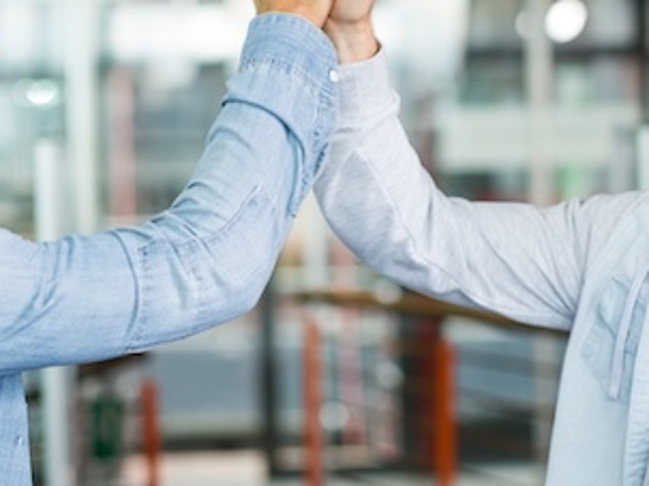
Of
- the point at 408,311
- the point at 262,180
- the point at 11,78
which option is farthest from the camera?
the point at 11,78

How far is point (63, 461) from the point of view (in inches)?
131

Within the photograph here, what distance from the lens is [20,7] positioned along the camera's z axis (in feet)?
24.7

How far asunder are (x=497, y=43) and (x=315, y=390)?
110 inches

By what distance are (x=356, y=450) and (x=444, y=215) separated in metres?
5.80

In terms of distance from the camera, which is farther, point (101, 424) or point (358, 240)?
point (101, 424)

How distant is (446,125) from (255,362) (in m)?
1.44

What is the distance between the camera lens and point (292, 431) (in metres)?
7.67

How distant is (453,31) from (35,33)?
1.95 metres

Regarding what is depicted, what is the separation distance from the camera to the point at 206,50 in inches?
307

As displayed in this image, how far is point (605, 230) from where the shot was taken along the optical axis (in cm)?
194

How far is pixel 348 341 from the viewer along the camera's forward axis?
298 inches

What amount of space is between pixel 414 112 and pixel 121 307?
6.38 m

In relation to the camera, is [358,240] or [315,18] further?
[358,240]

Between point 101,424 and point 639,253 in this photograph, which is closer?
point 639,253

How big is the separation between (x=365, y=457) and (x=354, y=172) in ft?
19.2

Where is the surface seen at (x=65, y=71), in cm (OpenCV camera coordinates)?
(-122, -81, 770)

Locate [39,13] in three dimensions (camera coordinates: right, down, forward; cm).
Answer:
(-132, -106, 758)

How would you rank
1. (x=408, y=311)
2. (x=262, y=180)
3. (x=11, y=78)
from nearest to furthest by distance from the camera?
1. (x=262, y=180)
2. (x=408, y=311)
3. (x=11, y=78)

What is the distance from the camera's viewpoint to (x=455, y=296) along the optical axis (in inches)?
77.2

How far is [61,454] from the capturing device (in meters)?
3.31

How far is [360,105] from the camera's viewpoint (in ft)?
5.90

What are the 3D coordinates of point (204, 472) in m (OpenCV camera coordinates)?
(-0.56, 1.07, 7.70)
